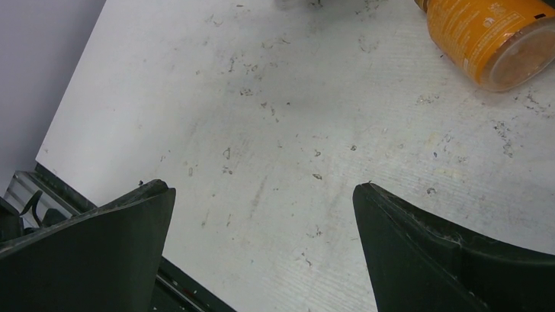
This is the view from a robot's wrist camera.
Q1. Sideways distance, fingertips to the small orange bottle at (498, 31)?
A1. 15.7 cm to the right

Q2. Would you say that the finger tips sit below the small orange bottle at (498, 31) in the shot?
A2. yes

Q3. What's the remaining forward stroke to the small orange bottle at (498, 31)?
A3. 11.7 cm

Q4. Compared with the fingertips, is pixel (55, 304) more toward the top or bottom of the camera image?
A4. bottom

